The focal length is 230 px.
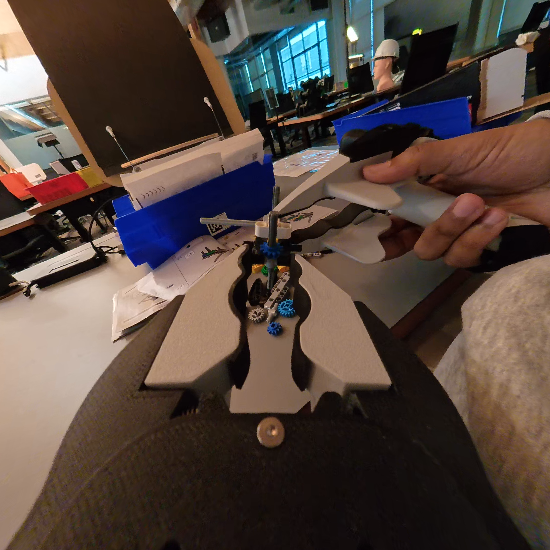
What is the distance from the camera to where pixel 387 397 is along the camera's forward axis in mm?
61

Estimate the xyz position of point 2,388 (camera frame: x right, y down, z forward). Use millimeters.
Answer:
(-308, 128, 261)

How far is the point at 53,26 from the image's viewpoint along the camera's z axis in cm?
44.0

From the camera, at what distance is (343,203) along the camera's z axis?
0.407 metres

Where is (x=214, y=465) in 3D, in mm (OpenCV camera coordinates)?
(-12, 37, 45)

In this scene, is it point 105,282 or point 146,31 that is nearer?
point 105,282

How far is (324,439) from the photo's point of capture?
0.161 ft

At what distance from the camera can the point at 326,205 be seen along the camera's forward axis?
41.9 cm

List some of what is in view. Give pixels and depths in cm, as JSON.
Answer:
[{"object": "grey gear", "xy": [256, 314], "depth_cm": 23.6}, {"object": "blue bin", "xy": [193, 217], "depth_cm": 38.6}]

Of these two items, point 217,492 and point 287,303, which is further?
point 287,303

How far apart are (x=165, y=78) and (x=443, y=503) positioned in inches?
27.29

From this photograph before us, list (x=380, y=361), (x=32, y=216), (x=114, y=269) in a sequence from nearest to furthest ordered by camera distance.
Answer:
1. (x=380, y=361)
2. (x=114, y=269)
3. (x=32, y=216)

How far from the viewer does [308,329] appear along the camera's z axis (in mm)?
80

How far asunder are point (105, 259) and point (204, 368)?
0.562 metres

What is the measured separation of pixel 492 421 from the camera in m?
0.082

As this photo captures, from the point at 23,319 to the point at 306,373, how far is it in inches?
21.05

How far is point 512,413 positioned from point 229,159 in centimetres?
41.0

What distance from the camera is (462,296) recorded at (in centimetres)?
20.7
